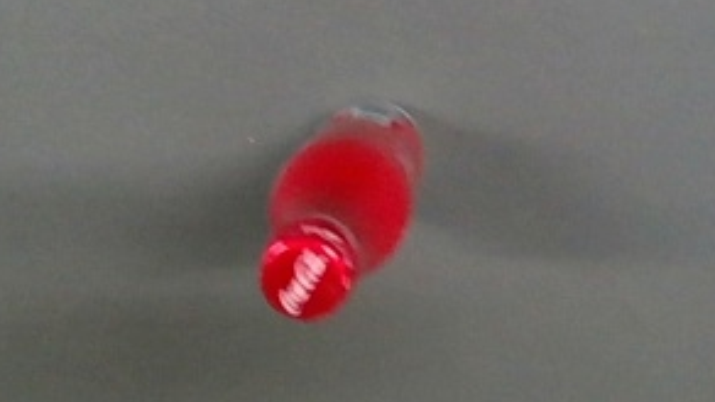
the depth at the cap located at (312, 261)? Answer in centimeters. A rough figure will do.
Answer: 28 cm.
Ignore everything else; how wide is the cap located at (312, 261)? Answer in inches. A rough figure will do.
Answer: 1 in.
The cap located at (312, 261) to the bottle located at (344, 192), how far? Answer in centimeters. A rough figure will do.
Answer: 4 cm.
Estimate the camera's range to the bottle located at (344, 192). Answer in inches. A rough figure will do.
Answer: 12 in.
